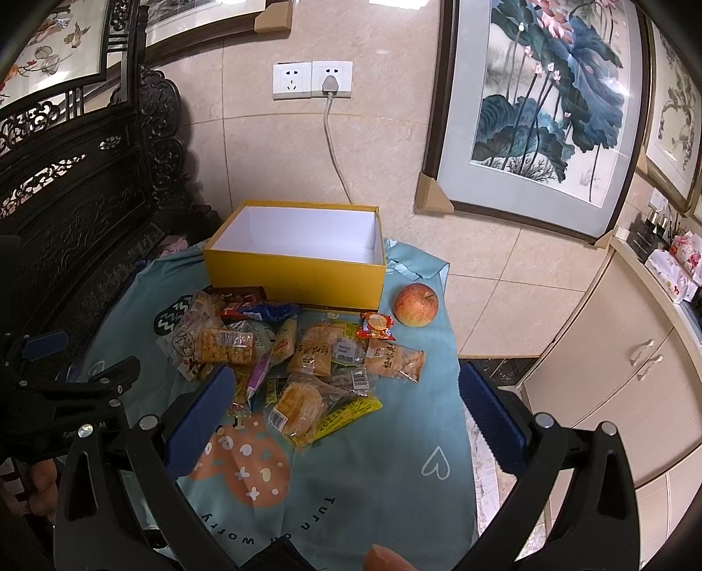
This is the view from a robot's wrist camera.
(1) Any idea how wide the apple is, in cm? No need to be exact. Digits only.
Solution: 8
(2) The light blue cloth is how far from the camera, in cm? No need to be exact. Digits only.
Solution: 28
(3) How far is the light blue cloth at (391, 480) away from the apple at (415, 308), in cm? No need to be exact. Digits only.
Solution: 28
